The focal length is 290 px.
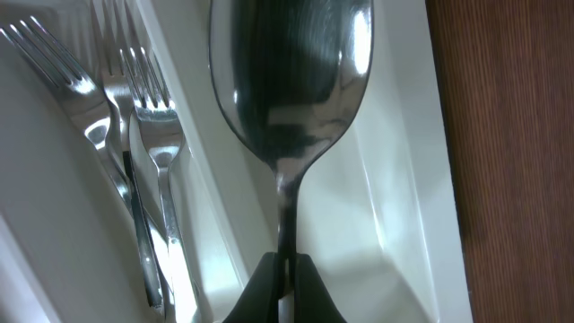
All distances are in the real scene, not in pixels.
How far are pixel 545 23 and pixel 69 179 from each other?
0.32 metres

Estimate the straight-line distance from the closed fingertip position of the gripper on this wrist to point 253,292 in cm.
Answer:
2.9

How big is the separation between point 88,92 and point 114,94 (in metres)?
0.01

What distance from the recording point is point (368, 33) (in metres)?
0.08

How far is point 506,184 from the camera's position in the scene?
0.21 meters

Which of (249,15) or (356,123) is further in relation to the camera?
(356,123)

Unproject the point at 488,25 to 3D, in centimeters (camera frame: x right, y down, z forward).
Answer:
(13.0, -8.6, 18.4)

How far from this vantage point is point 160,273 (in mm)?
199

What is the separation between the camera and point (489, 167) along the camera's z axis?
0.20m

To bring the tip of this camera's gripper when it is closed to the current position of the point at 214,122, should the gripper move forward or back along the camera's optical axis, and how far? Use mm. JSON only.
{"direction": "forward", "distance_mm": 64}

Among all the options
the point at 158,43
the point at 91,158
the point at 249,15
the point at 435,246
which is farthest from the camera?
the point at 91,158

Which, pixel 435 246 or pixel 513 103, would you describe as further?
pixel 513 103

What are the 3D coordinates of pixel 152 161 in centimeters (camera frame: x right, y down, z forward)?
(-8.3, 0.1, 18.3)

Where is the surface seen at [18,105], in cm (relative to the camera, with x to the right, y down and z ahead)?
(-14.7, -3.0, 16.0)

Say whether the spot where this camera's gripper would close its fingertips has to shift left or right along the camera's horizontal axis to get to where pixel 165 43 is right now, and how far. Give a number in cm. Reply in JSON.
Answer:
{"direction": "left", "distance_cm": 5.4}

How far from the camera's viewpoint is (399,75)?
13.9cm

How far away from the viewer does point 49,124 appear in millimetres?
173

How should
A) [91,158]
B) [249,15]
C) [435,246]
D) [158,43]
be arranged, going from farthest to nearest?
1. [91,158]
2. [435,246]
3. [158,43]
4. [249,15]

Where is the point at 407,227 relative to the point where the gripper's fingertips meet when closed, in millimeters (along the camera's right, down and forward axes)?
(70, 3, 69)

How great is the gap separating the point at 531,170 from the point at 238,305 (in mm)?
239

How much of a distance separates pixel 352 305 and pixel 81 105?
0.22m

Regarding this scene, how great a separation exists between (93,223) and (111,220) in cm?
1.0

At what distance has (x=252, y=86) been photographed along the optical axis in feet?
0.26

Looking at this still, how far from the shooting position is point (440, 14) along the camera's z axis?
0.18m

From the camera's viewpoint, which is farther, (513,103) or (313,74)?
(513,103)

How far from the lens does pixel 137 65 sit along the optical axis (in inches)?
6.64

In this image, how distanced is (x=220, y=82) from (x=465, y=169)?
19.1 centimetres
